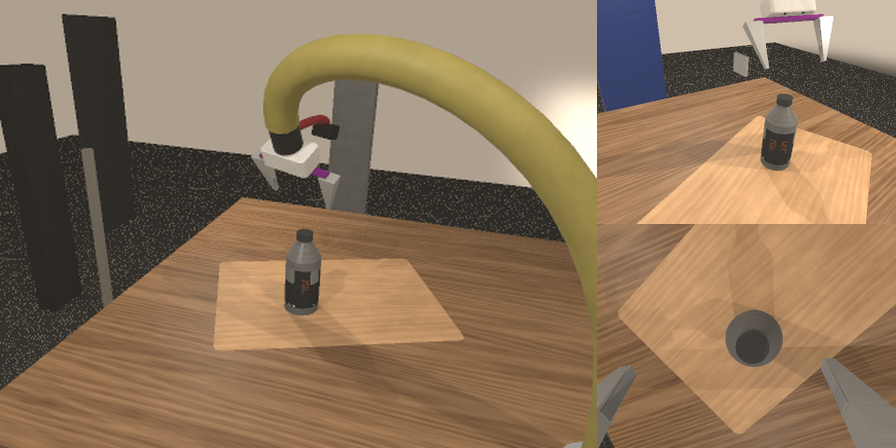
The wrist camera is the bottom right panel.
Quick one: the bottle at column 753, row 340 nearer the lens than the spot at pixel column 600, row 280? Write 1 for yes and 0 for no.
1
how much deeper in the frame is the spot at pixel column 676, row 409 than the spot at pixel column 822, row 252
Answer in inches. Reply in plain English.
It's 2.1 inches farther away.
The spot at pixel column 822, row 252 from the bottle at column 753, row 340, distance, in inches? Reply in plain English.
Estimated: 8.6 inches.
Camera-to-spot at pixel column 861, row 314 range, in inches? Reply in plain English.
It's about 12.0 inches away.
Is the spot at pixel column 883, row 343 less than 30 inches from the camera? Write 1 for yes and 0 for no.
1
